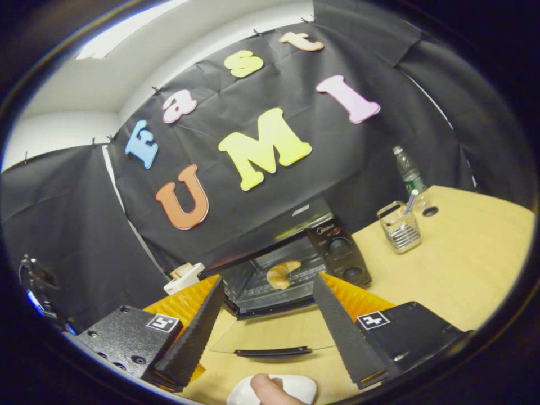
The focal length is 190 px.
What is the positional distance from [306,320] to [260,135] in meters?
0.78

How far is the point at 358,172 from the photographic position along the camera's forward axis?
647 millimetres

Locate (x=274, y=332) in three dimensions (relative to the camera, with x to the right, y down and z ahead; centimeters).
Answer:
(1.2, 31.7, 29.6)

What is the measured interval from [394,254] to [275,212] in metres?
0.50

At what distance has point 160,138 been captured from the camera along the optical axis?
33.75 inches

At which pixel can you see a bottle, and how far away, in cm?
(409, 171), 40.6 cm

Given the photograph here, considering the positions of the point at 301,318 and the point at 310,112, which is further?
the point at 310,112

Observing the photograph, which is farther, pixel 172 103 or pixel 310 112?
pixel 172 103

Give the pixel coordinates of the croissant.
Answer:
(282, 274)

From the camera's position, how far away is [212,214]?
0.81m

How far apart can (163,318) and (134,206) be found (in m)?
1.14

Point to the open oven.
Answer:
[298,259]

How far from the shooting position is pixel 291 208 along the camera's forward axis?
0.73m

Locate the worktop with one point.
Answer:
[467, 270]

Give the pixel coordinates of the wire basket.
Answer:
(400, 228)

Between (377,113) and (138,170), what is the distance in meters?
1.34

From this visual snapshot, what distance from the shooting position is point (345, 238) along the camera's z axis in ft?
0.91

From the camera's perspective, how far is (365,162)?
2.079 feet

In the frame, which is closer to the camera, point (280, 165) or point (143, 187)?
point (280, 165)

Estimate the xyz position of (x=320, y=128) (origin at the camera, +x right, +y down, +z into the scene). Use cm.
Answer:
(21.2, -34.9, 67.4)

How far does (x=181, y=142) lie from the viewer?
835 millimetres

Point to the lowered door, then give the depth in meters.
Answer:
(270,337), 0.283 meters

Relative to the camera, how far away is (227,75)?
772mm
